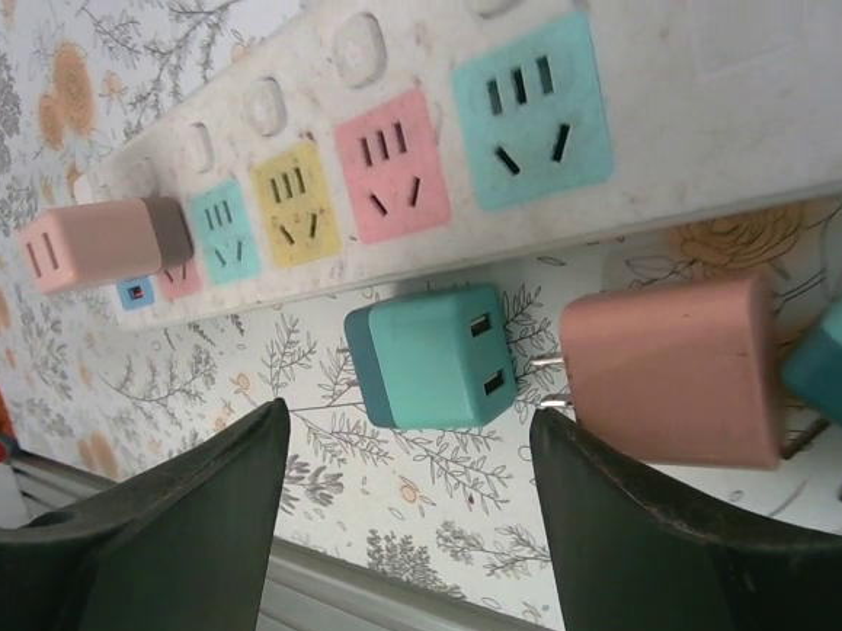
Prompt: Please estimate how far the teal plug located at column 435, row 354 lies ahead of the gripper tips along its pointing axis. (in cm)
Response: Roughly 2.3 cm

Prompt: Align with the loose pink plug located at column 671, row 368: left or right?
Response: Right

